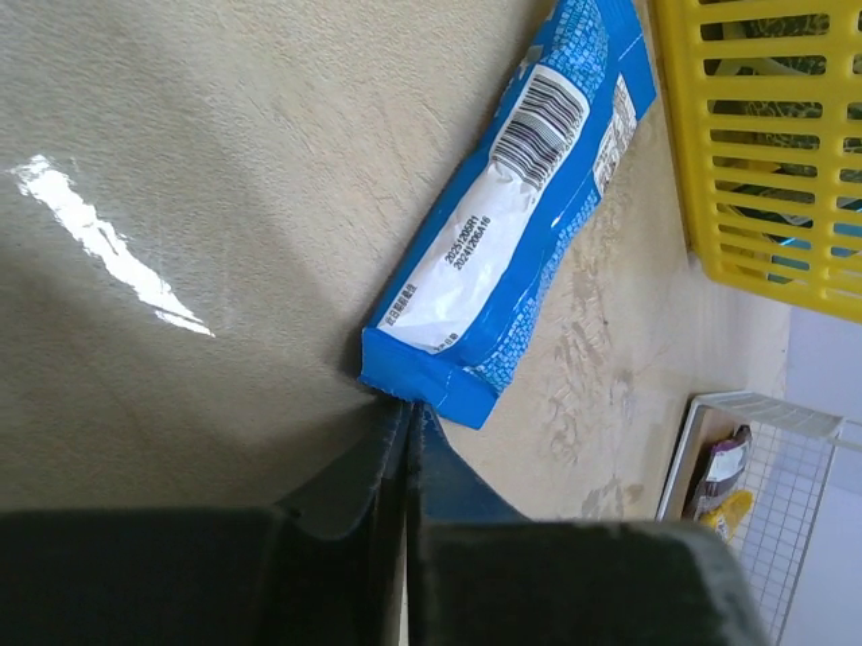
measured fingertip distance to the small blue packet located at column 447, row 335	2.7 centimeters
